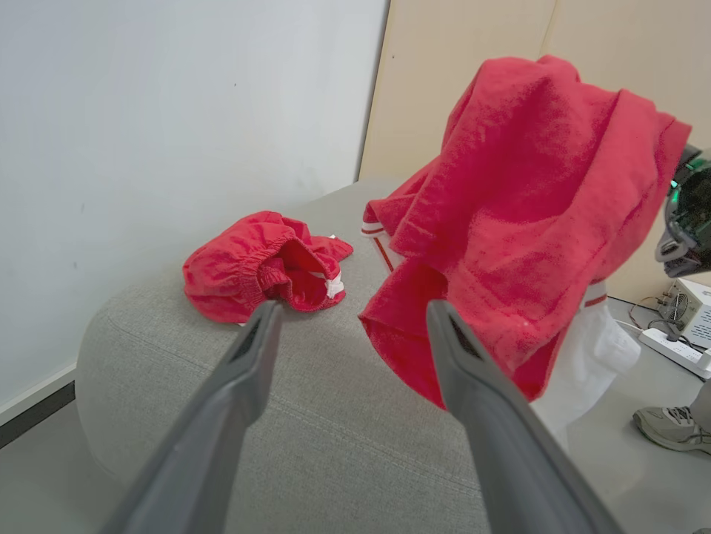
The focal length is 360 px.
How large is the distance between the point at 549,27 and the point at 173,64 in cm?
123.2

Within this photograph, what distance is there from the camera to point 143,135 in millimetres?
621

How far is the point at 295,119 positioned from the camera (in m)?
1.01

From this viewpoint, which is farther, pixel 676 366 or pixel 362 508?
pixel 676 366

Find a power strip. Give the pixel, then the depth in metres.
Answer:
(675, 348), 1.183 metres

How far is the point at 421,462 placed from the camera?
11.81 inches

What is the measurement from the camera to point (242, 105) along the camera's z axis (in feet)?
2.65

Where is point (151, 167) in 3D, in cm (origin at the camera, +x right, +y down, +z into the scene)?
(-37.7, -18.3, 65.8)

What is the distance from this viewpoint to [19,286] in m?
0.50

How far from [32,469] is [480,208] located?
2.393 feet

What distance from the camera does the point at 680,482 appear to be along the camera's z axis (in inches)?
30.66

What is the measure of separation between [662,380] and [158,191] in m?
1.50

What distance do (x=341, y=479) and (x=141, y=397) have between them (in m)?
0.22

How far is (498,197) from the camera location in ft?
0.56

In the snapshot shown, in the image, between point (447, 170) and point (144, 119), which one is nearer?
point (447, 170)

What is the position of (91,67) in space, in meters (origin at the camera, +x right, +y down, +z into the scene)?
(-0.383, -0.291, 0.508)

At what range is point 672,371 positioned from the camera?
1158mm

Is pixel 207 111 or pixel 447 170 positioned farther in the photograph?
pixel 207 111
